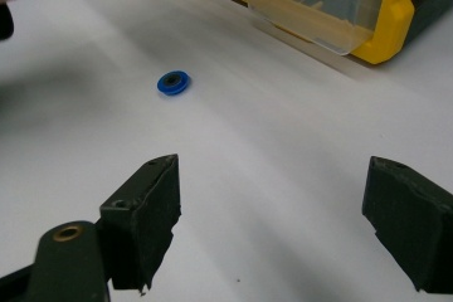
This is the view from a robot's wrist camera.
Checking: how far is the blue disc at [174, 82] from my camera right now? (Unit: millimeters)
251

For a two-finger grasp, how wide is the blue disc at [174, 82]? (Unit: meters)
0.028

